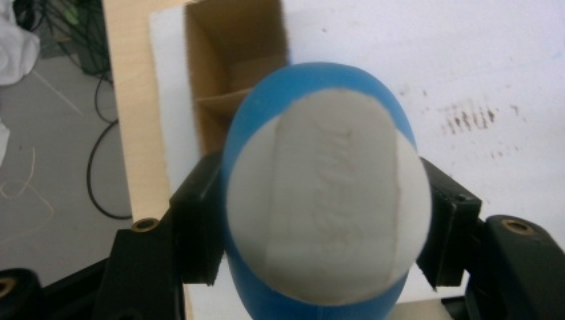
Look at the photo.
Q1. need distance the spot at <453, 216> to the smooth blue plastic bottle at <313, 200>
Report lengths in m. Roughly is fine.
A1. 0.04 metres

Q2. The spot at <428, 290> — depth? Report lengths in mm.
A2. 402 millimetres

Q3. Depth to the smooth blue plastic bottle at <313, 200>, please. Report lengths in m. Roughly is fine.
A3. 0.06 metres

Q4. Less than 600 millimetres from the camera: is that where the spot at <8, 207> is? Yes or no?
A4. no

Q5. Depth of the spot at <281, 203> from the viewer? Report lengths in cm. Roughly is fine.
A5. 6 centimetres

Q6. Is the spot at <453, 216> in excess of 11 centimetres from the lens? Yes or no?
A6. no

